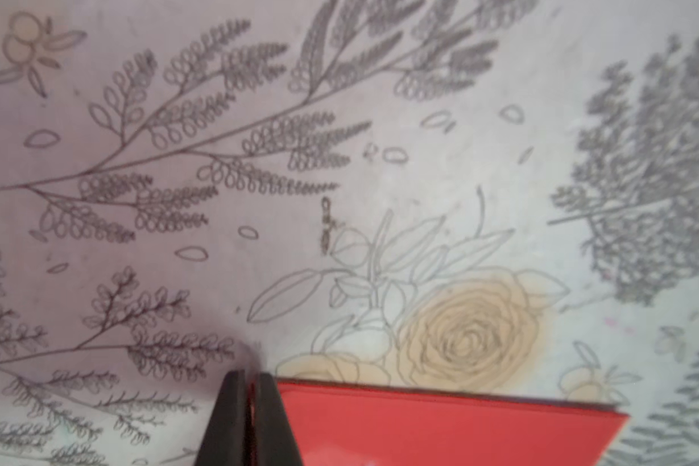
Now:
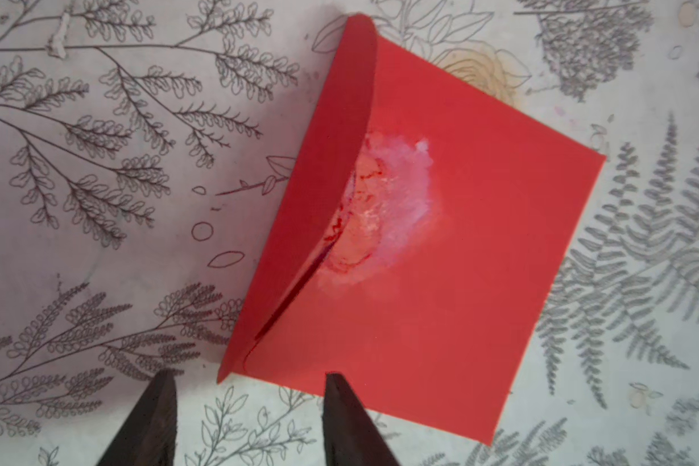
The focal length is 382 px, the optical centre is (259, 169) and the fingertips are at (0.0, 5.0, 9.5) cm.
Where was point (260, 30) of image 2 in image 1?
[176, 314]
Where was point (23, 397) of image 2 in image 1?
out of view
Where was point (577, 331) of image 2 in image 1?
out of view
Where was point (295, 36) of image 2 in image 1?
[223, 311]
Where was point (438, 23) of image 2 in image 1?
[426, 259]
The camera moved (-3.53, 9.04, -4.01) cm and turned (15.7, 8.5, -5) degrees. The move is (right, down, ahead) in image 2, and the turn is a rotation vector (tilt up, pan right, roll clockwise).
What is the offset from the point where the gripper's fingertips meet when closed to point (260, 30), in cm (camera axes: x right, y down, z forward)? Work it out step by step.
In image 1: (176, 314)
Lens distortion: small
Corrected for the turn = (176, 314) rotated by (-15.7, -8.5, 5) degrees = (74, 451)
Disparity in y = 451 - 30 = 421 px
Pixels from centre = 451 - 169 = 282 px
Depth = (focal length * move down - pixels from centre * move ahead) / disparity = (382 * 9.04 - 282 * (-4.01)) / 421 = (3453.28 - (-1130.82)) / 421 = 4584.1 / 421 = 10.9 cm
Right of the camera ~ 0.0 cm
Down from the camera ~ -3.7 cm
Offset = (right, down, depth) - fingertips = (0.0, -3.7, 10.9) - (0.0, 5.0, 9.5) = (0.0, -8.7, 1.4) cm
Is that point where the fingertips would close? no
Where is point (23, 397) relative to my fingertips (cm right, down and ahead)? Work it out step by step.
In image 1: out of view, so can't triangulate
Depth ~ 11.0 cm
Right of the camera ~ -6.8 cm
Down from the camera ~ 6.1 cm
Offset = (right, down, depth) - fingertips = (-6.8, 6.1, 11.0) - (0.0, 5.0, 9.5) = (-6.8, 1.1, 1.5) cm
Is that point where the fingertips would close? no
